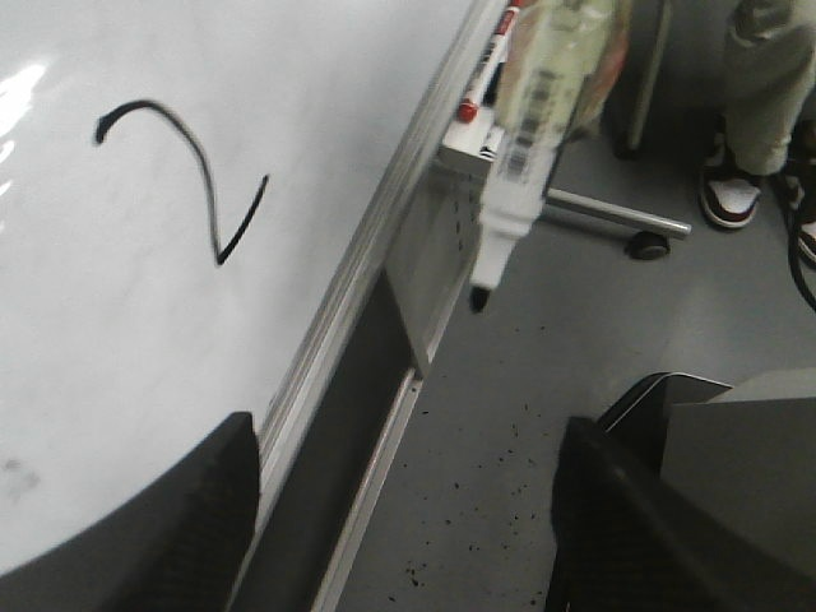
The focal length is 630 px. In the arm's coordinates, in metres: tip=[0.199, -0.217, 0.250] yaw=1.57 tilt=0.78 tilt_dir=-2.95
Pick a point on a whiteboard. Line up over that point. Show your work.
Whiteboard: pixel (137, 341)
Going straight down, the gripper lands at: (498, 543)
Offset right in the image ≈ -0.109 m
Offset up in the image ≈ 0.050 m
Image right, in the arm's axes = (cos(yaw), sin(yaw)) = (cos(1.57), sin(1.57)) = (0.001, 1.000)
Image up, in the arm's axes = (-sin(yaw), cos(yaw)) = (-1.000, 0.001)
Move = offset right × image right + offset up × image up = -0.109 × (0.001, 1.000) + 0.050 × (-1.000, 0.001) = (-0.050, -0.109) m
Goal = tip + move = (0.199, -0.217) + (-0.050, -0.109) = (0.149, -0.326) m
Distance to move = √((-0.050)² + (-0.109)²) = 0.120 m
Lined up to begin with (within 0.02 m)? 0.120 ≥ 0.02, so no
